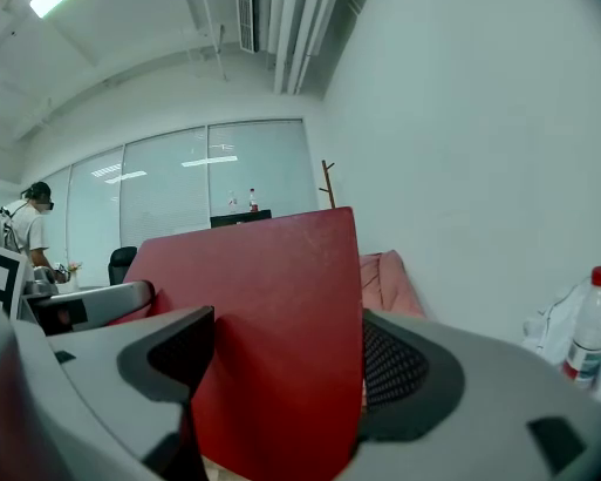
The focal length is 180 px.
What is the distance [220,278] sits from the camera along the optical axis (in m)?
0.103

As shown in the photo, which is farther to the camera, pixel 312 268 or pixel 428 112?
pixel 428 112

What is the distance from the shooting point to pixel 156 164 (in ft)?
4.628

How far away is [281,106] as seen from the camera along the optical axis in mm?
1648

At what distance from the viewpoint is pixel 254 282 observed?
0.098 m

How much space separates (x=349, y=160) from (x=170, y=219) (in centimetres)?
182.7

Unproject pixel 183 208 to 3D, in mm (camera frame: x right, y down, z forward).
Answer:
(-1148, -302, 1492)

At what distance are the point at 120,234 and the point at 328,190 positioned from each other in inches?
87.55

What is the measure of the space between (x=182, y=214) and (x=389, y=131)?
187.0 cm

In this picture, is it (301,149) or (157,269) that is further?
(301,149)

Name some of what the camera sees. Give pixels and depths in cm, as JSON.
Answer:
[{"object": "book", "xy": [271, 340], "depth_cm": 8.1}]

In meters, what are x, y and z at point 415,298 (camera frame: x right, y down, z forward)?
(0.610, 0.314, 0.849)

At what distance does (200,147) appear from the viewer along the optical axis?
1508mm

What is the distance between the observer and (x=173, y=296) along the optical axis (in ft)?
0.341

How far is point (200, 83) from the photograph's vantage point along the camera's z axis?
1.441 metres

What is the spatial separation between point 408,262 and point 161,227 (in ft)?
6.914

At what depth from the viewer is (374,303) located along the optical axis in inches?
40.58

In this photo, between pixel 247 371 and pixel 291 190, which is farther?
pixel 291 190
